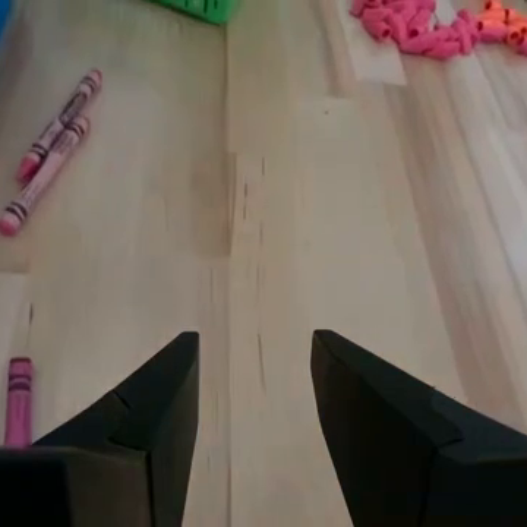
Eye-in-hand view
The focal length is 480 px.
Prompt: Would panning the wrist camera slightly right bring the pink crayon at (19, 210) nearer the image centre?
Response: no

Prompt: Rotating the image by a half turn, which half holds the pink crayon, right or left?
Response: right

